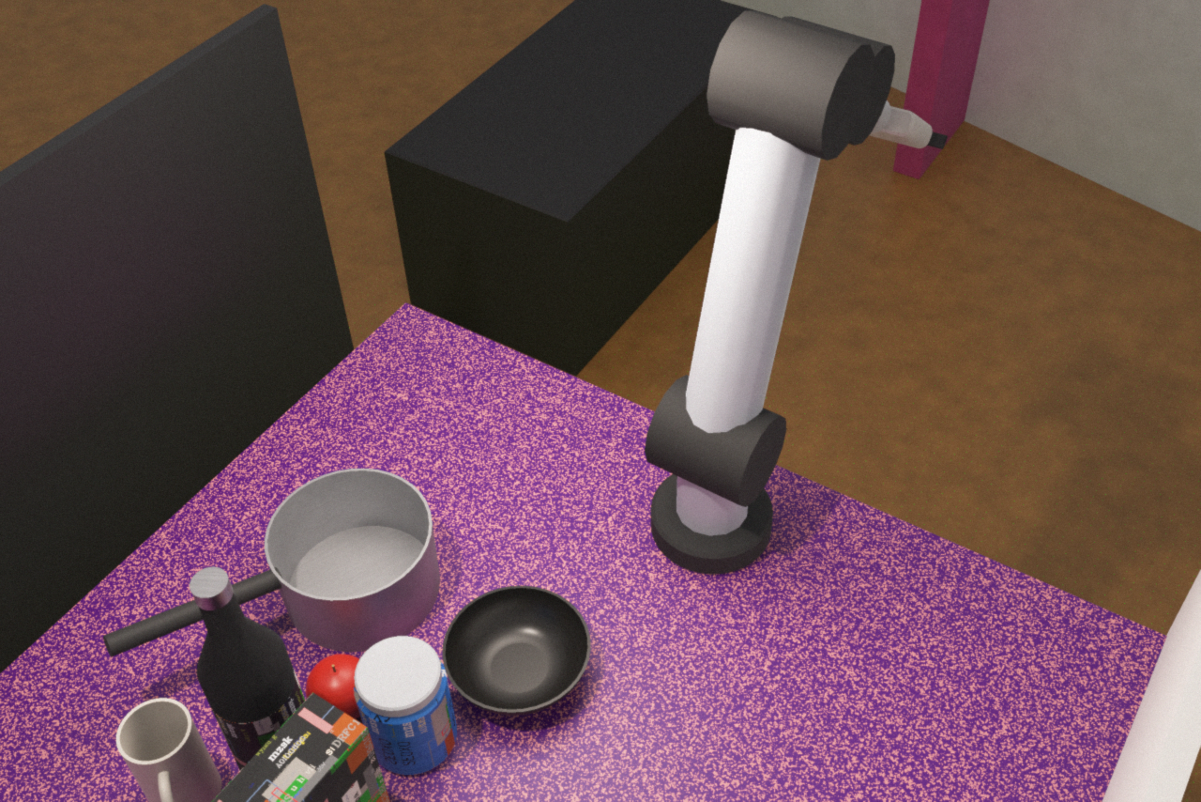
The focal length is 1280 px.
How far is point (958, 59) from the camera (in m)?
3.093
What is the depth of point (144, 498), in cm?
160.1
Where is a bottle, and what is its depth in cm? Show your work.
Location: (242, 669)
Opposite edges: (198, 680), (282, 641)
Size in pixels = sqrt((282 - 198)^2 + (680 - 641)^2) = 93 px
True size ≈ 7.4 cm
Distance = focal length * true size / size in pixels = 1280 * 7.4 / 93 = 101.8 cm
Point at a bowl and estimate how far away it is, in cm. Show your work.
Location: (516, 650)
Opposite edges: (467, 699), (566, 600)
Size in pixels = sqrt((566 - 467)^2 + (699 - 600)^2) = 140 px
True size ≈ 14.0 cm
Distance = focal length * true size / size in pixels = 1280 * 14.0 / 140 = 128.0 cm
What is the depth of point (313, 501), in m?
1.374
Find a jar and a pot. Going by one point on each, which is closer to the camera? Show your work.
Jar: pixel (405, 704), depth ≈ 114.0 cm
Pot: pixel (333, 559), depth ≈ 139.8 cm
Depths: 114.0 < 139.8
Closer to the camera: jar
